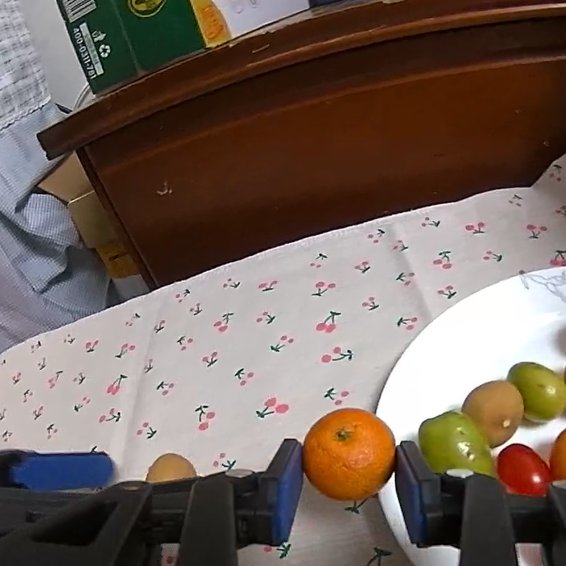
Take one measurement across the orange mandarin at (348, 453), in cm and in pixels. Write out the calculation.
Physical size ≈ 2.8 cm
Edges: (348, 408), (348, 501)
Apparent size = 501 - 408 = 93 px
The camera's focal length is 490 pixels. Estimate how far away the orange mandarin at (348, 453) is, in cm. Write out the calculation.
Depth = focal length · physical size / apparent size = 490 · 2.8 / 93 = 14.8 cm
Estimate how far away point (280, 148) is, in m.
0.365
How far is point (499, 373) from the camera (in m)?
0.234
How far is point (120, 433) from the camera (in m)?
0.279
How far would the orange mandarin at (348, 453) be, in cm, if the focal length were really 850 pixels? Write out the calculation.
Depth = focal length · physical size / apparent size = 850 · 2.8 / 93 = 25.6 cm
